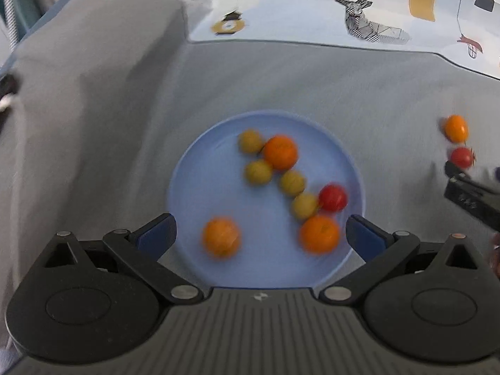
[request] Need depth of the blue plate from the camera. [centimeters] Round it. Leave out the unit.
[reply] 28
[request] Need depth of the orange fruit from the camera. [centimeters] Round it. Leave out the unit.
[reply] 29
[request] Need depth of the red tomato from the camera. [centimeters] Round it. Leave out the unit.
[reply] 25
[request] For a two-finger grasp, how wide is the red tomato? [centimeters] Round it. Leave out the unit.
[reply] 3
